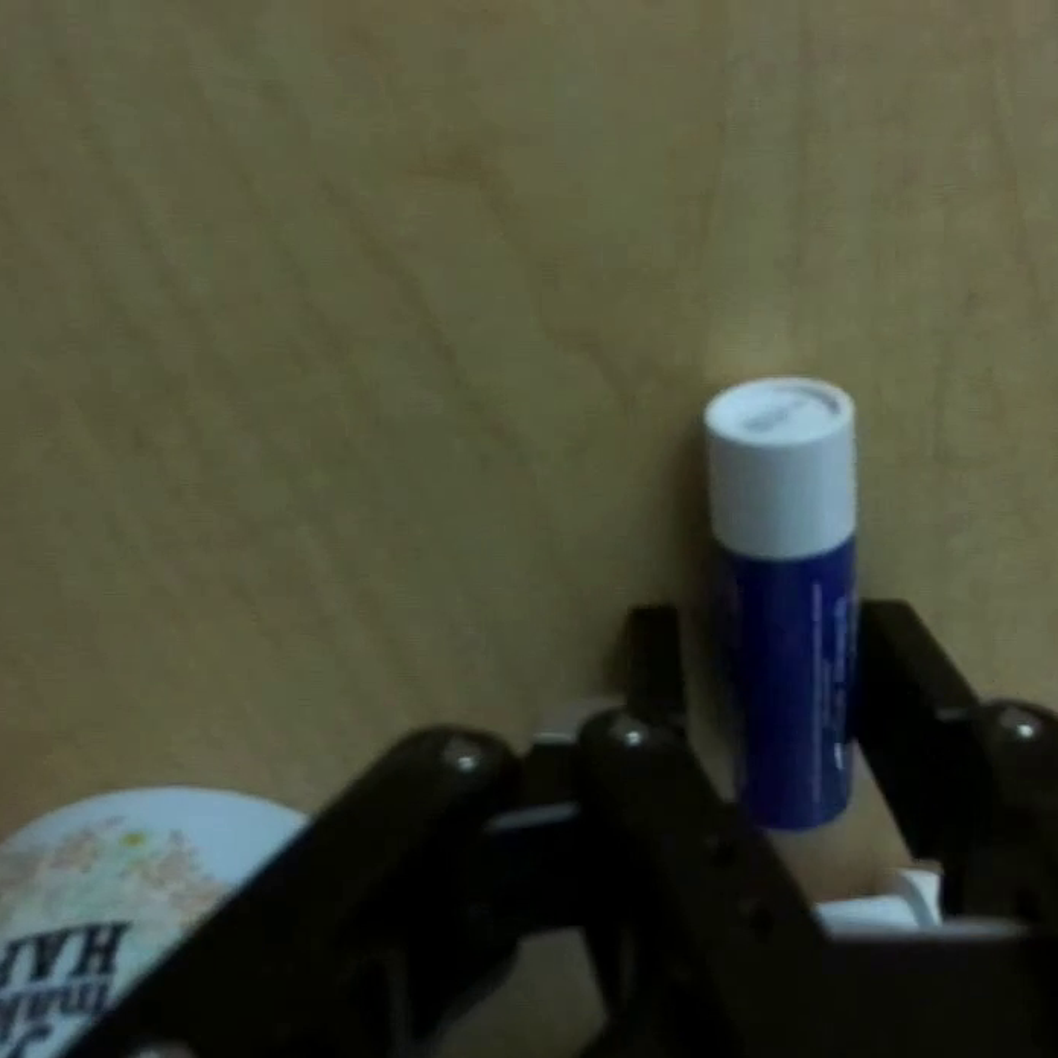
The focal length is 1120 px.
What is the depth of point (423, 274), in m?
0.141
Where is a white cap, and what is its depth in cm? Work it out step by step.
Position in the image: (780, 416)
Opposite edges: (776, 377), (786, 560)
Apparent size = √((786 - 776)² + (560 - 377)²) = 183 px
Real size ≈ 2.5 cm
Depth = focal length × real size / apparent size = 1120 × 2.5 / 183 = 15.3 cm
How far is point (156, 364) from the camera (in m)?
0.142
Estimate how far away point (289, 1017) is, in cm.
8.4
